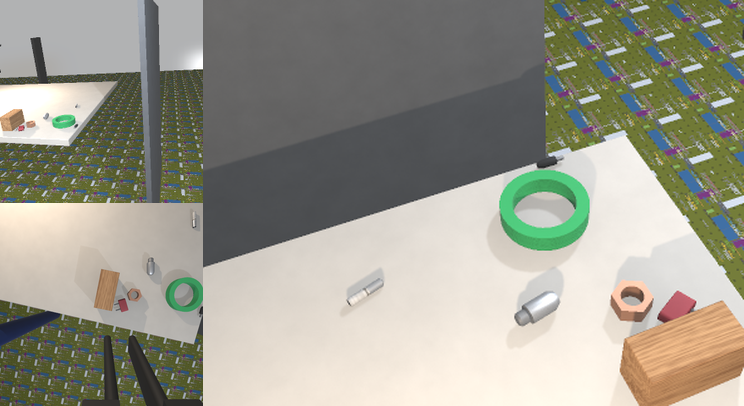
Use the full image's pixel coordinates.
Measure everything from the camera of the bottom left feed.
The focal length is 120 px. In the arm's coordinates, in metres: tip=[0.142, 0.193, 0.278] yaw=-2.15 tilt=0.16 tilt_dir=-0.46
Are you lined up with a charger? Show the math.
Charger: at (122, 305)
Going straight down, the gripper lands at: (109, 311)
Error right in the picture ≈ 0.040 m
Error up in the picture ≈ 0.021 m
Picture right, in the arm's axes = (cos(yaw), sin(yaw)) = (cos(-2.15), sin(-2.15)) = (-0.547, -0.837)
Picture up, in the arm's axes = (-sin(yaw), cos(yaw)) = (0.837, -0.547)
Move = error right × picture right + error up × picture up = 0.040 × (-0.547, -0.837) + 0.021 × (0.837, -0.547) = (-0.004, -0.045) m
Target = tip + move = (0.142, 0.193) + (-0.004, -0.045) = (0.138, 0.148) m
Distance to move = √((-0.004)² + (-0.045)²) = 0.045 m
Lined up (within 0.02 m)? 0.045 ≥ 0.02, so no
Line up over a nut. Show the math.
Nut: at (138, 293)
Going straight down, the gripper lands at: (109, 311)
Error right in the picture ≈ 0.089 m
Error up in the picture ≈ 0.059 m
Picture right, in the arm's axes = (cos(yaw), sin(yaw)) = (cos(-2.15), sin(-2.15)) = (-0.547, -0.837)
Picture up, in the arm's axes = (-sin(yaw), cos(yaw)) = (0.837, -0.547)
Move = error right × picture right + error up × picture up = 0.089 × (-0.547, -0.837) + 0.059 × (0.837, -0.547) = (0.001, -0.107) m
Target = tip + move = (0.142, 0.193) + (0.001, -0.107) = (0.143, 0.086) m
Distance to move = √(0.001² + (-0.107)²) = 0.107 m
Already lined up (within 0.02 m)? 0.107 ≥ 0.02, so no
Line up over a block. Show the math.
Block: at (106, 289)
Going straight down, the gripper lands at: (109, 311)
Error right in the picture ≈ -0.011 m
Error up in the picture ≈ 0.068 m
Picture right, in the arm's axes = (cos(yaw), sin(yaw)) = (cos(-2.15), sin(-2.15)) = (-0.547, -0.837)
Picture up, in the arm's axes = (-sin(yaw), cos(yaw)) = (0.837, -0.547)
Move = error right × picture right + error up × picture up = -0.011 × (-0.547, -0.837) + 0.068 × (0.837, -0.547) = (0.063, -0.028) m
Target = tip + move = (0.142, 0.193) + (0.063, -0.028) = (0.205, 0.165) m
Distance to move = √(0.063² + (-0.028)²) = 0.069 m
Already lined up (within 0.02 m)? 0.069 ≥ 0.02, so no
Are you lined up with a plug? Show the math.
Plug: at (150, 266)
Going straight down, the gripper lands at: (109, 311)
Error right in the picture ≈ 0.122 m
Error up in the picture ≈ 0.142 m
Picture right, in the arm's axes = (cos(yaw), sin(yaw)) = (cos(-2.15), sin(-2.15)) = (-0.547, -0.837)
Picture up, in the arm's axes = (-sin(yaw), cos(yaw)) = (0.837, -0.547)
Move = error right × picture right + error up × picture up = 0.122 × (-0.547, -0.837) + 0.142 × (0.837, -0.547) = (0.052, -0.180) m
Target = tip + move = (0.142, 0.193) + (0.052, -0.180) = (0.194, 0.013) m
Distance to move = √(0.052² + (-0.180)²) = 0.187 m
Lined up (within 0.02 m)? 0.187 ≥ 0.02, so no
